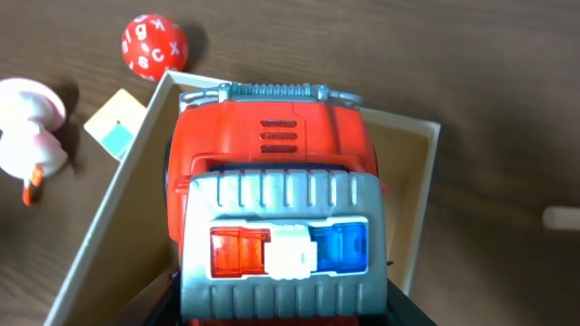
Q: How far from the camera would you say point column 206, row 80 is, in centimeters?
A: 23.7 cm
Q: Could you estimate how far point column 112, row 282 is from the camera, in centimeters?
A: 23.3 cm
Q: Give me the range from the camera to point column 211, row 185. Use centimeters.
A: 7.3 cm
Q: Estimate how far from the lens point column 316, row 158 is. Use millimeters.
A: 81 mm
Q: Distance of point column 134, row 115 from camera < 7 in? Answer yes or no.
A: no
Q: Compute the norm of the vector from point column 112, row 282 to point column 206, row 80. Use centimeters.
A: 15.3 cm
